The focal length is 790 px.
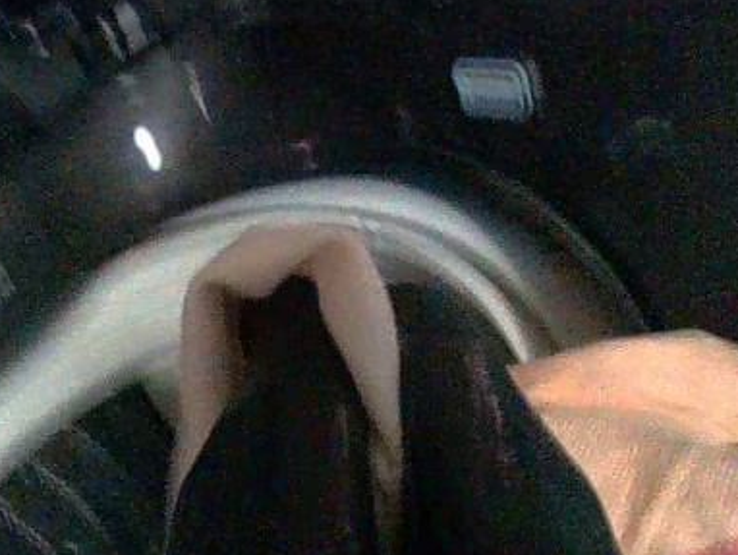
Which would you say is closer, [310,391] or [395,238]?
[310,391]

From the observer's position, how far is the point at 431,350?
2.88 inches

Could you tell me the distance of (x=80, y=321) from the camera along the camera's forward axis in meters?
0.402

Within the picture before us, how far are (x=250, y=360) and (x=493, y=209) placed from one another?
0.340 metres

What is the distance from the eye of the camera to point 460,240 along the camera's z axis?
39.5cm

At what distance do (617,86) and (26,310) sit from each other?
0.287 metres

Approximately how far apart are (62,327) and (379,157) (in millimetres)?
194

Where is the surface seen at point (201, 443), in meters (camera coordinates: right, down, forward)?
(-0.015, 0.015, 0.071)

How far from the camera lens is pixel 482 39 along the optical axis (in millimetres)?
372

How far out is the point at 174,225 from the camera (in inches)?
16.50

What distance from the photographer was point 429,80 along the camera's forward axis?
405 mm

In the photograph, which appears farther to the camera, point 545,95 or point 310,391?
point 545,95

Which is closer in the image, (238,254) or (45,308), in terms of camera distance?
(238,254)

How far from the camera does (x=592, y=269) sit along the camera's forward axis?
1.277ft

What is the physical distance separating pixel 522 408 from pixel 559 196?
13.07 inches

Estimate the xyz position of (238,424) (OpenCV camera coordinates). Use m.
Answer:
(-0.011, 0.012, 0.067)

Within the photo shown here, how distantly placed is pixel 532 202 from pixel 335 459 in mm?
355

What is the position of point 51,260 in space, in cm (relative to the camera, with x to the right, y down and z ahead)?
(-15.5, -0.8, 37.2)

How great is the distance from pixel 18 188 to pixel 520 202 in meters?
0.245

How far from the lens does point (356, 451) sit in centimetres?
6.5

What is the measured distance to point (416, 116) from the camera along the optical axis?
0.425m
